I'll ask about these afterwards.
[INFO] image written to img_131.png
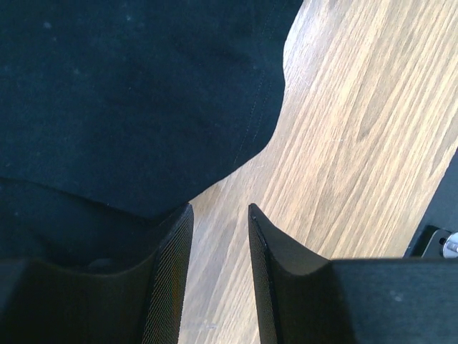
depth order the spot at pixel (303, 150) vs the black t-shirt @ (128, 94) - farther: The spot at pixel (303, 150).
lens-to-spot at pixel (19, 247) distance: 5 in.
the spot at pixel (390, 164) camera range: 9 in.
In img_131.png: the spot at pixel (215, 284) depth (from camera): 7 in.
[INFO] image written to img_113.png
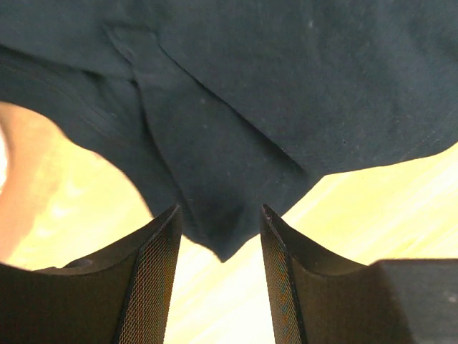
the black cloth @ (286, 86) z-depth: 6 in.
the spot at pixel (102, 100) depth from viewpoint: 6 in.
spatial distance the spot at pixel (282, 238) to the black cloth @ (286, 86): 4 in.
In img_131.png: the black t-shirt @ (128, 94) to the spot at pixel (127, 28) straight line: 1 in.
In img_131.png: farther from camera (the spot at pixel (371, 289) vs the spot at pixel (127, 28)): The spot at pixel (127, 28).
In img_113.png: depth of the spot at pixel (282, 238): 4 in.
